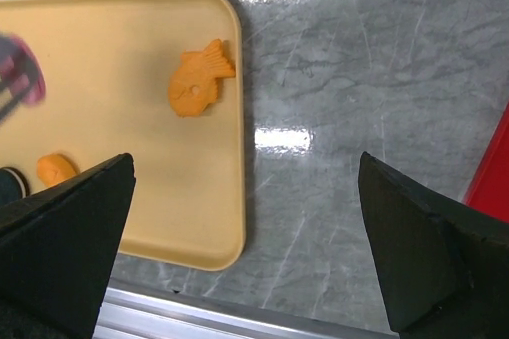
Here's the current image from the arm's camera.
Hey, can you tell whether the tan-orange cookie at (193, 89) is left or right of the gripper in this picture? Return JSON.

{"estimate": "left"}

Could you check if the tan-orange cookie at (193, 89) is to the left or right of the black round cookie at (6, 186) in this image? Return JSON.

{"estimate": "right"}

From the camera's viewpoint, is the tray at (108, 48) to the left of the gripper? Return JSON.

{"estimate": true}

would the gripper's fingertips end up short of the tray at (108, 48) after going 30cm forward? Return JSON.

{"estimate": false}

